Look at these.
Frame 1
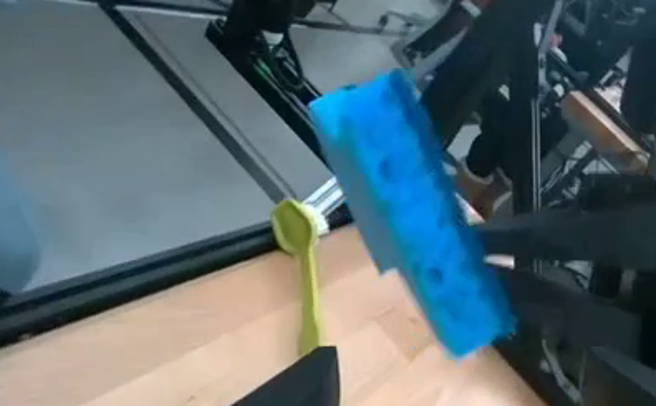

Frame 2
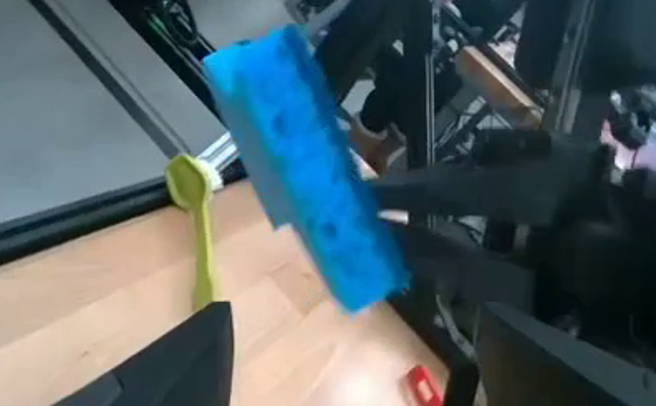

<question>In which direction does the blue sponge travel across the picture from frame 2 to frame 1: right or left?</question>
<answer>right</answer>
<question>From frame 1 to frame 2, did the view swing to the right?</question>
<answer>yes</answer>
